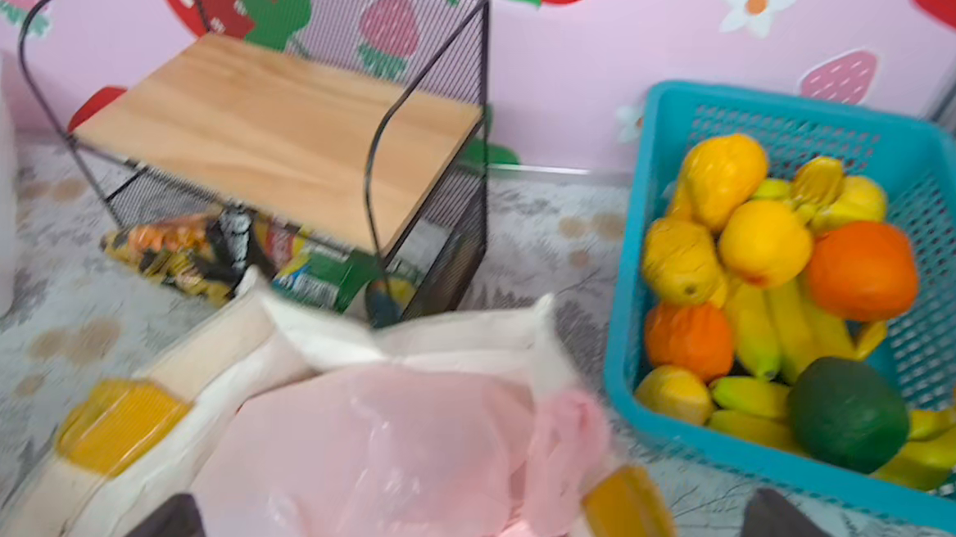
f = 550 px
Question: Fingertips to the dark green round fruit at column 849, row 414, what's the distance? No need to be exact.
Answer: Looks like 0.35 m.

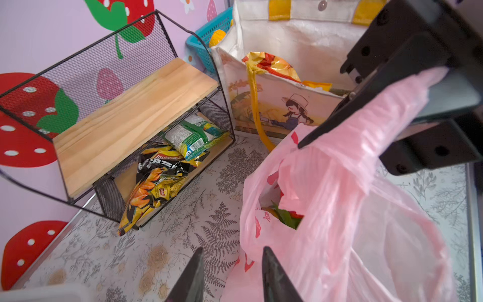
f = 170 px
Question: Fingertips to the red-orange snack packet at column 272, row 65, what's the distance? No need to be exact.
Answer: Looks like 0.33 m.

